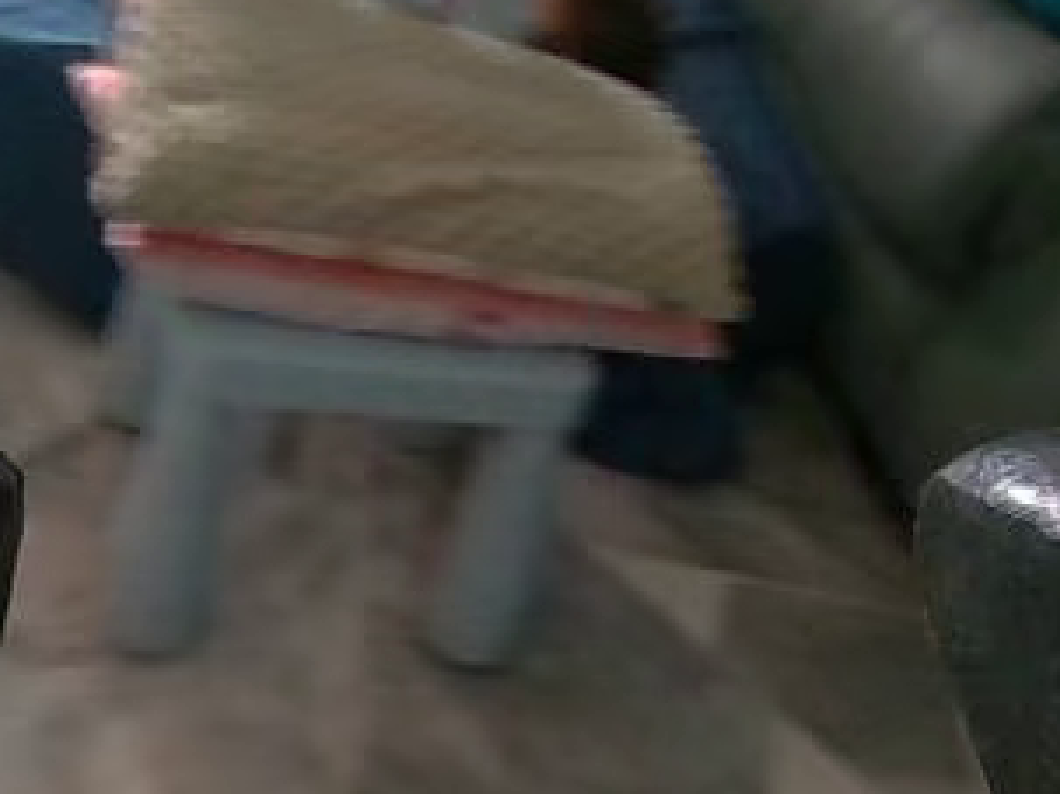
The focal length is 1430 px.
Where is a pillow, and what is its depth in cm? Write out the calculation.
Location: (418, 148)
Opposite edges: (100, 75), (709, 164)
Span in pixels = sqrt((709 - 100)^2 + (164 - 75)^2) = 615 px
Actual span: about 41.4 cm
Depth = focal length * actual span / span in pixels = 1430 * 41.4 / 615 = 96.3 cm
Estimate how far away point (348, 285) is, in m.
0.888
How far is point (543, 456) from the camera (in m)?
0.987
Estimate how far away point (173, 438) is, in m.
0.940
